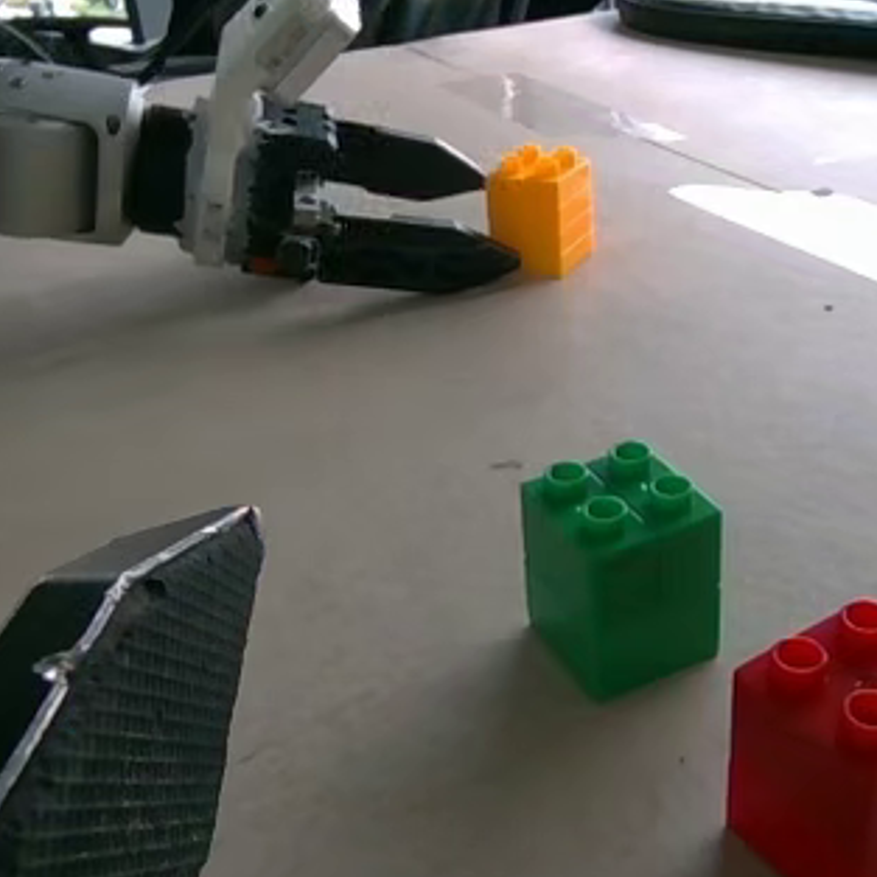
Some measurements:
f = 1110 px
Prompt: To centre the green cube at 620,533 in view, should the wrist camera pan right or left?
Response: right

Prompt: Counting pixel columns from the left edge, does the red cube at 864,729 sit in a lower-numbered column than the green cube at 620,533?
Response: no

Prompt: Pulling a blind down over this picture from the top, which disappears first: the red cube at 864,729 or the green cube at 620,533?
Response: the green cube

